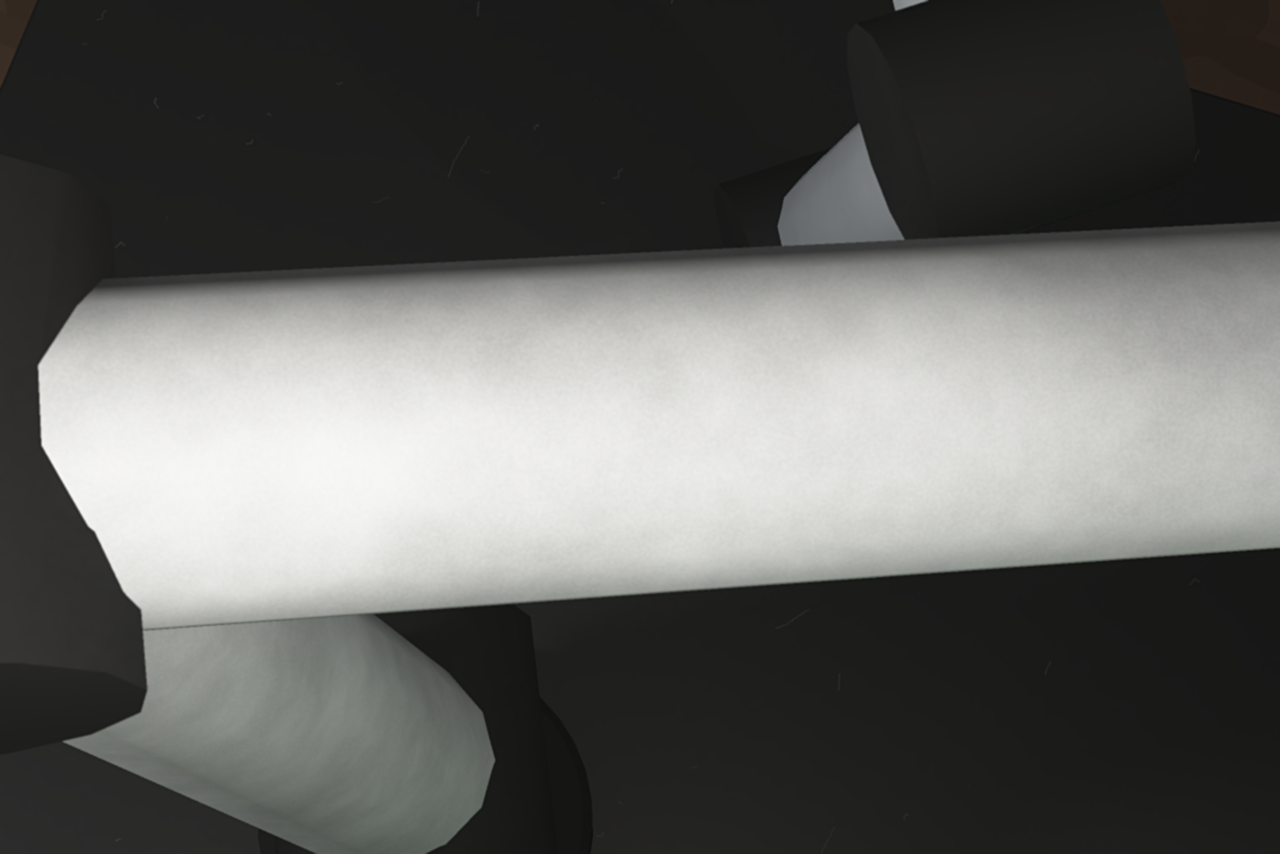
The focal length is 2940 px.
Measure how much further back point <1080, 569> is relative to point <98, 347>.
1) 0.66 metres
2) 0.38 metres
1
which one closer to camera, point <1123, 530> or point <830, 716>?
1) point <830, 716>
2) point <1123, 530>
2
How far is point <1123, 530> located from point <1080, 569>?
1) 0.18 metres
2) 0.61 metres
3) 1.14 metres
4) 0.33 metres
2
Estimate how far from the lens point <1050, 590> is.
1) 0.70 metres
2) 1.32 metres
2
